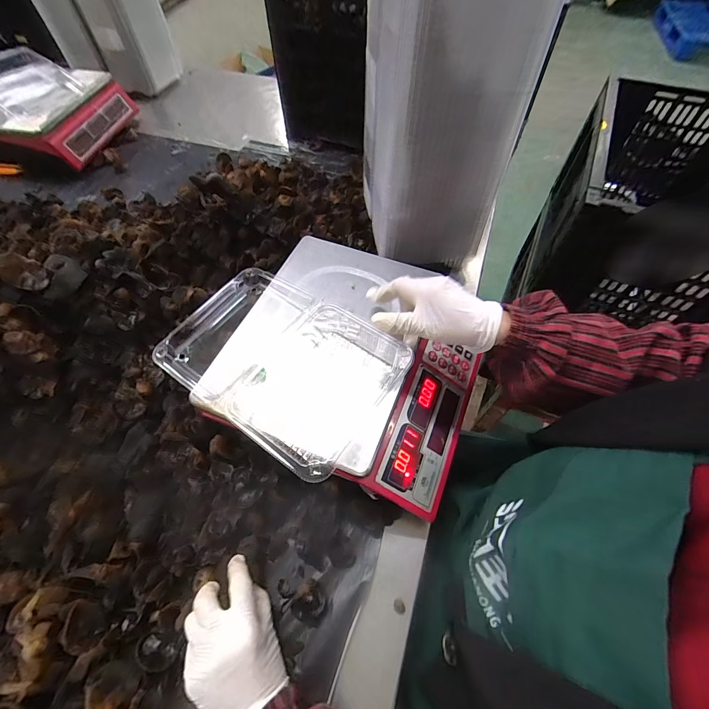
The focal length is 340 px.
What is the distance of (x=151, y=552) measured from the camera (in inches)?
14.52

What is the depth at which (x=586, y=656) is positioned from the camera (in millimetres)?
183

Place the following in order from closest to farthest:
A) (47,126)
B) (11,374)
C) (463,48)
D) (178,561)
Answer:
(178,561), (11,374), (463,48), (47,126)

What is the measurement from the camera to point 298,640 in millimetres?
352

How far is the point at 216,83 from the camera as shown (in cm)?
120.5

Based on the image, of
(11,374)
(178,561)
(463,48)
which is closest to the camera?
(178,561)

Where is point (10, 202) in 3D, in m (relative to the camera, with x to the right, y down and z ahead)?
(-0.742, -0.327, 0.735)

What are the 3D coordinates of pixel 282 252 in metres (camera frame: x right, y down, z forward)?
(-0.123, -0.174, 0.582)

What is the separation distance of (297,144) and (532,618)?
3.332 feet

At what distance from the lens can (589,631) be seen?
18.9cm

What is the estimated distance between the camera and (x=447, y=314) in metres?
0.33

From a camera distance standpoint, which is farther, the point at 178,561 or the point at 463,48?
the point at 463,48

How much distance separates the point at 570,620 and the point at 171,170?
1085 mm

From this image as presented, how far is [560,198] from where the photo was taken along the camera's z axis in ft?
2.17

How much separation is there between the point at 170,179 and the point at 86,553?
83.2 centimetres

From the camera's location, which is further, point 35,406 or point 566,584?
point 35,406

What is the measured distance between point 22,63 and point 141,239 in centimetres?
89.8

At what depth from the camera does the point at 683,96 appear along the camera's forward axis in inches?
22.53

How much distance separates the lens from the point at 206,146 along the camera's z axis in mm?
895

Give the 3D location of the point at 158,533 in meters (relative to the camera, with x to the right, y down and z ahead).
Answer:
(-0.218, 0.199, 0.379)

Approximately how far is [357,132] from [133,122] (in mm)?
710

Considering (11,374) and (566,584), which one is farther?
(11,374)

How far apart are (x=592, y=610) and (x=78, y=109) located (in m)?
1.29
